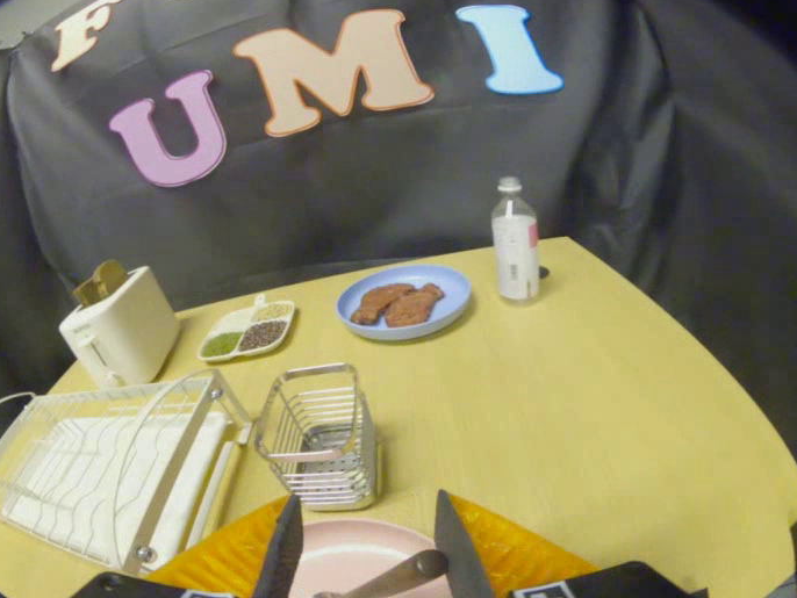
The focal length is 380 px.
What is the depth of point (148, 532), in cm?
22.7
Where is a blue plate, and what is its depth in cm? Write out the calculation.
Location: (414, 275)
Opposite edges: (337, 311), (469, 294)
Size in the image = √((469 − 337)² + (311 − 294)²) = 133 px
Real size ≈ 21.0 cm
Distance = focal length × real size / size in the image = 380 × 21.0 / 133 = 60.0 cm
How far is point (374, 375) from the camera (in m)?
0.478
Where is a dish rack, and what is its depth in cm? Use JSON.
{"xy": [99, 478], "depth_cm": 38.0}
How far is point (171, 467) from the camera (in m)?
0.280
